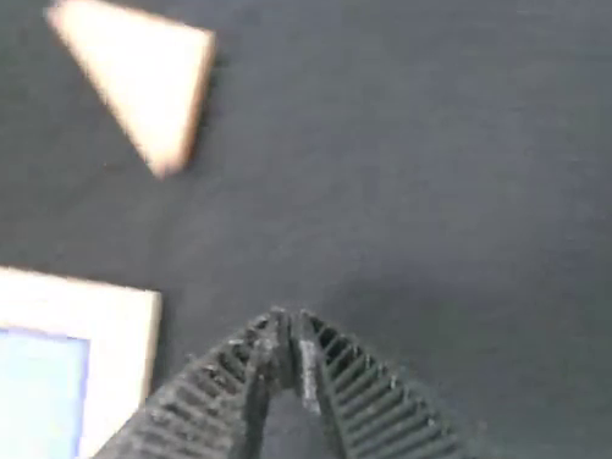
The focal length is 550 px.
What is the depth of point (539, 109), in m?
0.152
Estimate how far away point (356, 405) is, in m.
0.095
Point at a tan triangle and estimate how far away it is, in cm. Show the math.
Location: (147, 62)
Edge pixels: (101, 95), (198, 28)
Size in pixels = sqrt((198 - 101)^2 + (95 - 28)^2) = 118 px
Real size: about 3.1 cm
Depth = focal length * real size / size in pixels = 550 * 3.1 / 118 = 14.4 cm
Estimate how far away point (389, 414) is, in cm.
9.3
